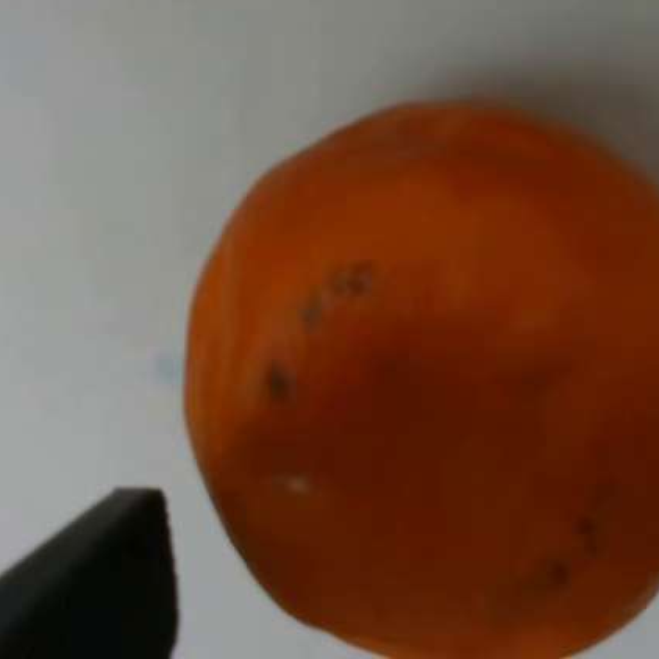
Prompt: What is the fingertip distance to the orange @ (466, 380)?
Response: ~1.0 inches

